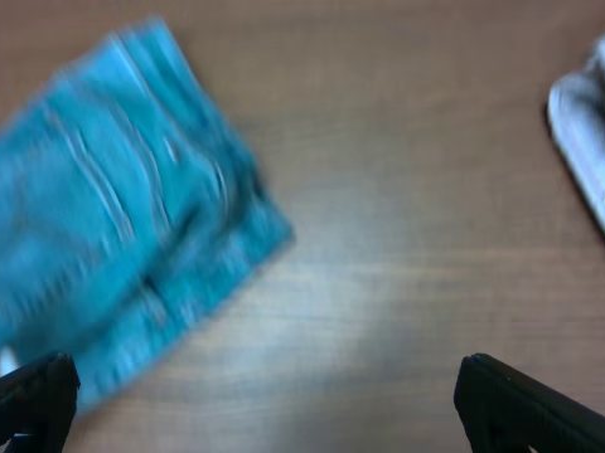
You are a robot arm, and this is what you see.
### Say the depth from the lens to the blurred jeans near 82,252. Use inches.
11.1 in

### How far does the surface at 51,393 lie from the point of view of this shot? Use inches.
3.1 in

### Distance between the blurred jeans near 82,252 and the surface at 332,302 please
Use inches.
7.1 in

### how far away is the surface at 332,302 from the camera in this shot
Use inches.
11.0 in

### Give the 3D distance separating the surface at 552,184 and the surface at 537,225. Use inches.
1.3 in

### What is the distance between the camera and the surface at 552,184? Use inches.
11.6 in

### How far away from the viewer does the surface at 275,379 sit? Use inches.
10.5 in

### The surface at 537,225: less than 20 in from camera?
yep

